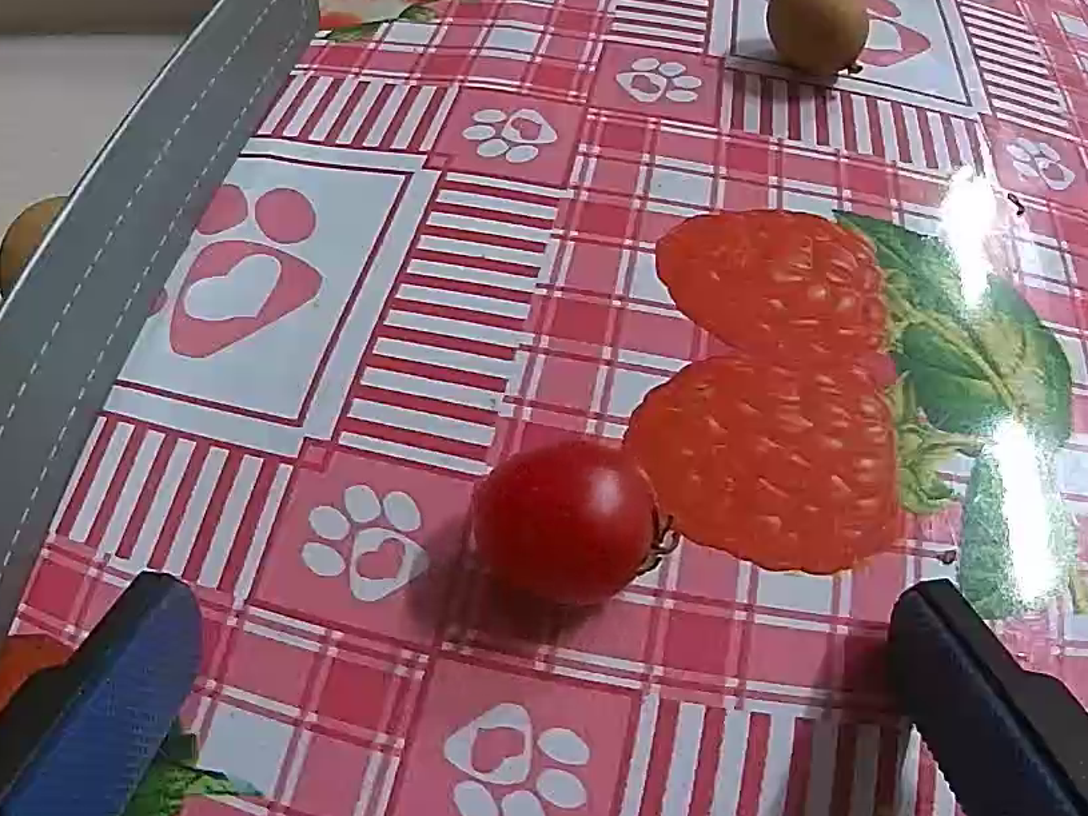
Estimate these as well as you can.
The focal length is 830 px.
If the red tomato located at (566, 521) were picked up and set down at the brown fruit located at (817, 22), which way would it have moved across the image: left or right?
Right.
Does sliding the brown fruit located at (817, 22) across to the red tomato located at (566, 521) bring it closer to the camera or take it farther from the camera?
Closer.
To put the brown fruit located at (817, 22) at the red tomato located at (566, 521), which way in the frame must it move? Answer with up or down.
Down.
